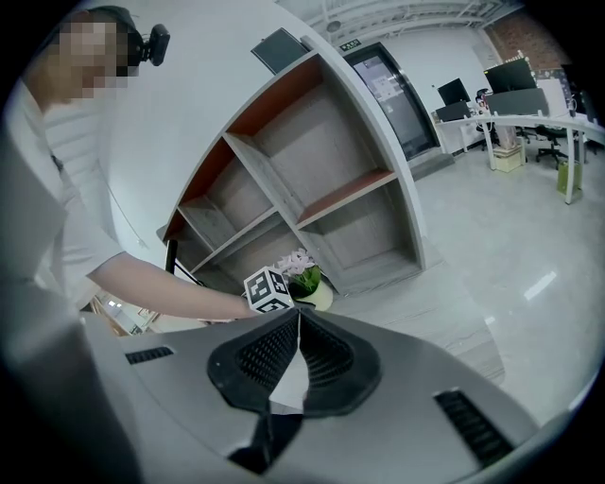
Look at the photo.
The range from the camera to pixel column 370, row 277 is 427 mm.
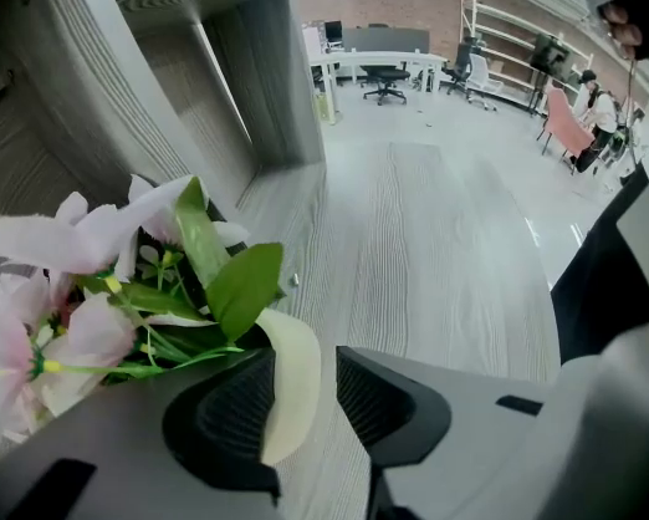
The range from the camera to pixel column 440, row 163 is 287 mm.
